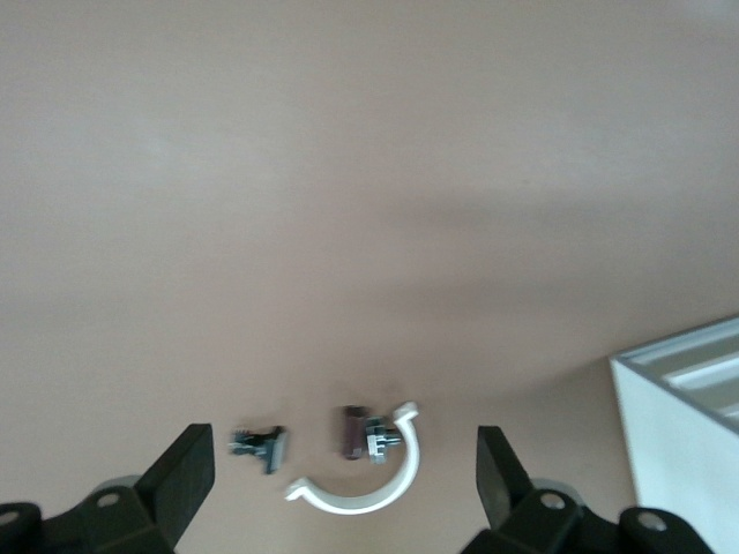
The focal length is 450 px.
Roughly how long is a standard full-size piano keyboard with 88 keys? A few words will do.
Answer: About 1.2 metres
Tell me the distance from the viewpoint to the spot at (370, 504). (Unit: mm) No need to be exact.
Answer: 584
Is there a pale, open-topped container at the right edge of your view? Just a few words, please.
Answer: Yes, there is.
What's the spatial distance between point (344, 435) and point (98, 283) in mm? No need to be exact.
Answer: 343
How far away from the viewer does point (344, 435) sit in mm? No need to be exact.
Answer: 560
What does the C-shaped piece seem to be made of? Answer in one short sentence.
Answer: It looks like it's made of white plastic.
In three-dimensional space, how far apart are point (544, 187) and the spot at (370, 504) in mm? No need to be exact.
Answer: 459
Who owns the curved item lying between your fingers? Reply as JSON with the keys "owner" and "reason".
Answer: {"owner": null, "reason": "A photo can't show who owns it."}
